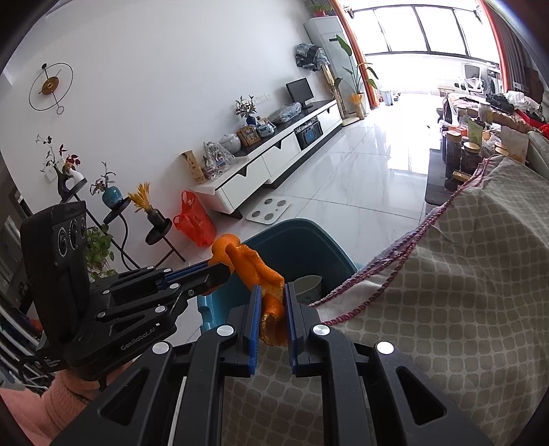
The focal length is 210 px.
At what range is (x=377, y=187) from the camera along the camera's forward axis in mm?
1312

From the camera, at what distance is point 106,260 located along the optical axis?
3.567ft

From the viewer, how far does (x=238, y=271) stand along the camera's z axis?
145 mm

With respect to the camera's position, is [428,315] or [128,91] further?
[128,91]

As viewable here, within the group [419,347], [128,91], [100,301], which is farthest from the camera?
[128,91]

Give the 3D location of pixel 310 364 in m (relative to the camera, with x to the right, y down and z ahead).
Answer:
(0.014, 0.045, 0.064)

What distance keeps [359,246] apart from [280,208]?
69.2cm

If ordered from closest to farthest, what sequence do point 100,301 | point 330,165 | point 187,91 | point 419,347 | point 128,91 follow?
point 419,347 → point 100,301 → point 128,91 → point 187,91 → point 330,165

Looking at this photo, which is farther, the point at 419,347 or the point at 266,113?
the point at 266,113

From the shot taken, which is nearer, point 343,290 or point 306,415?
point 306,415

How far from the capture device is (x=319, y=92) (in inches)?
93.50

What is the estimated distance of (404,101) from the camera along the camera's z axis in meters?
2.509

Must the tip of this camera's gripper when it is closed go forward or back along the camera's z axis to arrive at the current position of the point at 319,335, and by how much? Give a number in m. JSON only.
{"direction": "back", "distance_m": 0.056}

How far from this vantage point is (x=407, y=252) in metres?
0.125

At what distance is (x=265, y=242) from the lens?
1.107 ft

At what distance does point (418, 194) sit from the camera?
111.3 centimetres

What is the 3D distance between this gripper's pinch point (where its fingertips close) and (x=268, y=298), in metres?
0.007

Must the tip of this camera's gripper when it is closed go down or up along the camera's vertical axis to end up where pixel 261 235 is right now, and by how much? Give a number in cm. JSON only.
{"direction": "up", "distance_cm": 3.8}

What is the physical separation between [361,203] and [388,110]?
229.4 cm

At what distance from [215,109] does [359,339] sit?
1.894 meters

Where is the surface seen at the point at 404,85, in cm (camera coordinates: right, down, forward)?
(251.5, -285.0, 260.4)

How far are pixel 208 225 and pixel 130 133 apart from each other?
0.924 meters

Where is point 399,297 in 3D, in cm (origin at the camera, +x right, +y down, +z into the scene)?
(8.3, 3.9, 11.5)

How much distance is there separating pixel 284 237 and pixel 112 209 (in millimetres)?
1171

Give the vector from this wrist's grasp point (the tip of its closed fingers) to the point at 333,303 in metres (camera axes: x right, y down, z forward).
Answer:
(0.042, 0.010, 0.008)

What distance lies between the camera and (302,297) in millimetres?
366

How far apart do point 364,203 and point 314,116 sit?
122.9cm
